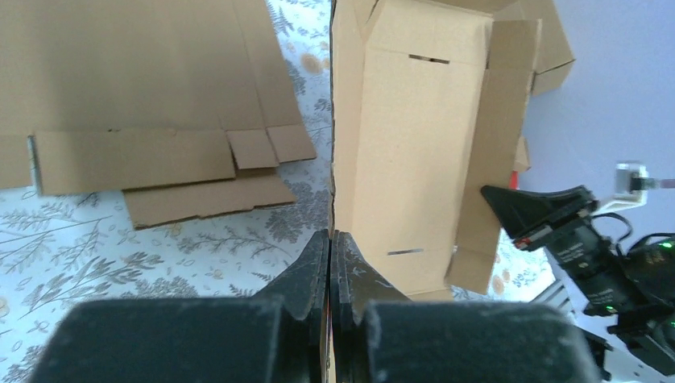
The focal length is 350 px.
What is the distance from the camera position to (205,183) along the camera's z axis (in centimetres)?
38.9

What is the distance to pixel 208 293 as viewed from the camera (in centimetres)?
36.5

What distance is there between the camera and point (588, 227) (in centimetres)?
40.4

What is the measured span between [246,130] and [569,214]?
405 millimetres

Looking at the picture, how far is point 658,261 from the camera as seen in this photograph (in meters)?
0.350

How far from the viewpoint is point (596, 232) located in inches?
15.95

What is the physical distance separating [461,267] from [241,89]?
1.270 feet

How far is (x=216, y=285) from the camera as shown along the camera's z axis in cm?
37.2

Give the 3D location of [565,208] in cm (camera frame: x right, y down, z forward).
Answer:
(27.1, 2.0, 40.4)

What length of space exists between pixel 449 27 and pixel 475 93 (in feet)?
0.295

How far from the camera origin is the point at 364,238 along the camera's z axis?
1.365ft

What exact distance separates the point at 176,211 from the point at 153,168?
0.050 m

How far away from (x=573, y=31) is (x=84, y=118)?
2.852 ft

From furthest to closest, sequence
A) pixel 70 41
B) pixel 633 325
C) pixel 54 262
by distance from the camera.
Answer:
pixel 633 325
pixel 70 41
pixel 54 262

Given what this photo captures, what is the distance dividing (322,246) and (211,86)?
1.248 feet

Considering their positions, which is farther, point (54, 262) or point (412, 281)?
point (412, 281)

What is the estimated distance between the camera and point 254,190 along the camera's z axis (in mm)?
408

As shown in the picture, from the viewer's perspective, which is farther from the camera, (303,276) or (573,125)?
(573,125)

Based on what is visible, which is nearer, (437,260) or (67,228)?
(67,228)

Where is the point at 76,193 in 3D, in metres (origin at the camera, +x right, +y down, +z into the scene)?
(-0.237, 0.002, 0.313)

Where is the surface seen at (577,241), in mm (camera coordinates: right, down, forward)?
(284, 59, 403)

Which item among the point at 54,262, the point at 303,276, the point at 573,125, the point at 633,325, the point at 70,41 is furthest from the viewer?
the point at 573,125

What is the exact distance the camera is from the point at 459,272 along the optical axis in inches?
19.27
